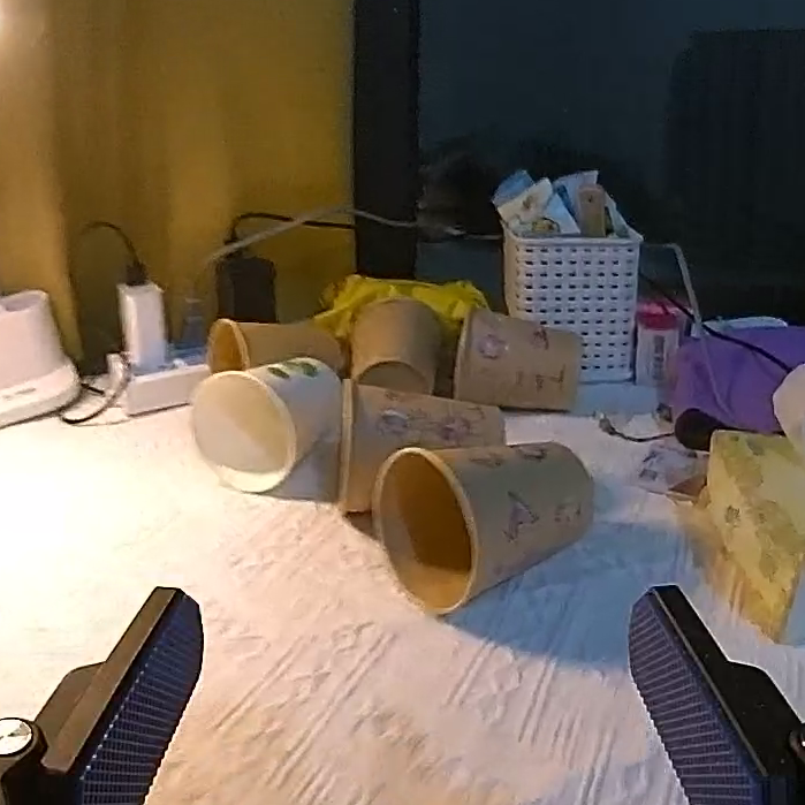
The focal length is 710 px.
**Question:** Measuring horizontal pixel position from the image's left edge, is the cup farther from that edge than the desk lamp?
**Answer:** yes

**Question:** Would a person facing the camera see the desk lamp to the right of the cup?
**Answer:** yes

